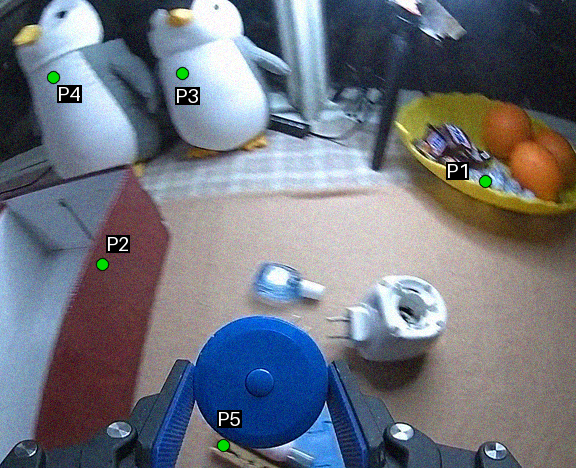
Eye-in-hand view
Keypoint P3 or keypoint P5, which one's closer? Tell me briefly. Closer: keypoint P5
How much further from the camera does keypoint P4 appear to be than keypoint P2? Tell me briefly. 9 cm.
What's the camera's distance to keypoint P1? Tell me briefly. 32 cm or so.
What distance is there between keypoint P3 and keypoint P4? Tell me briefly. About 17 cm apart.
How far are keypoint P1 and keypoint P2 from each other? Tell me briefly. About 38 cm apart.
